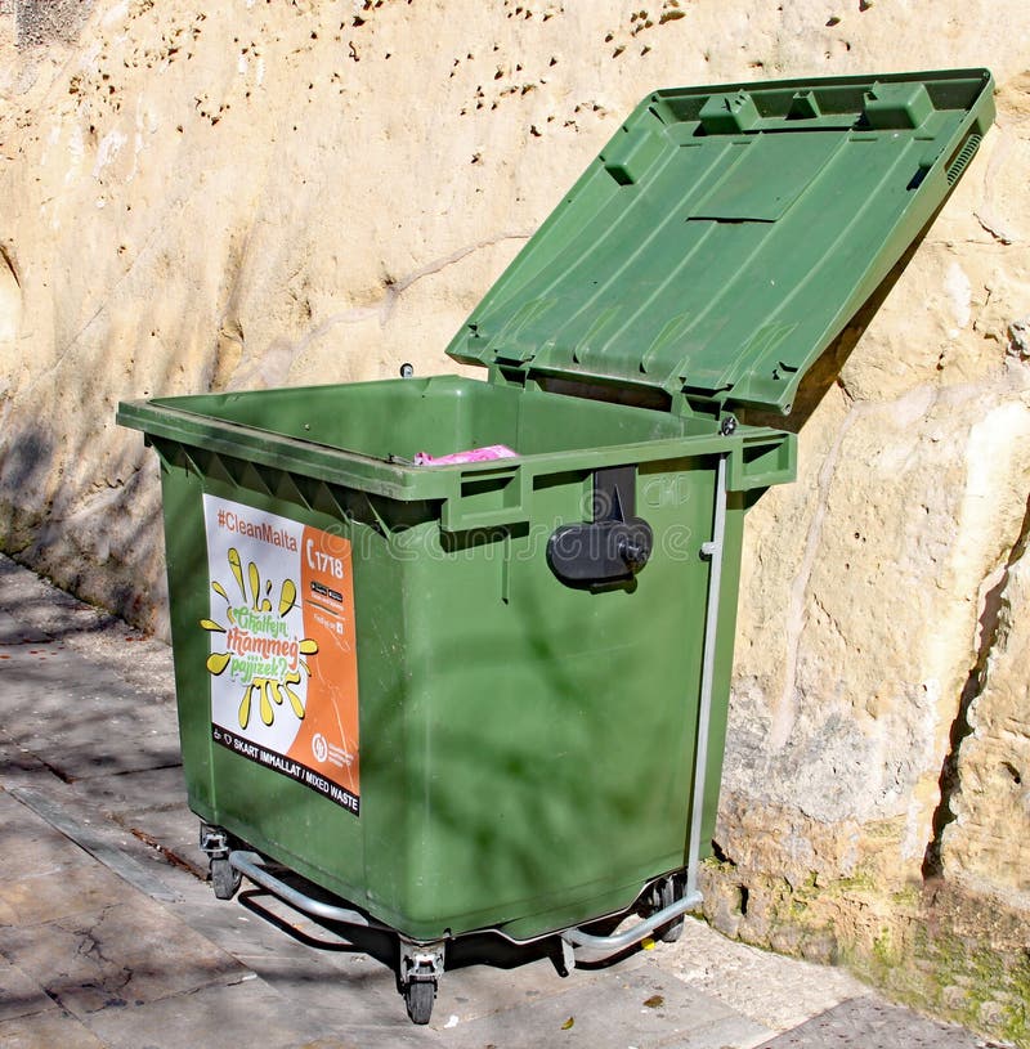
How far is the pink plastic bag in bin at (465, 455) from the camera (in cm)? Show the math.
Endpoints: (413, 461), (514, 451)
Real size: about 26.7 cm
Size in pixels = sqrt((514 - 413)^2 + (461 - 451)^2) = 101 px
Focal length: about 1530 px
Depth = focal length * real size / size in pixels = 1530 * 26.7 / 101 = 404.5 cm
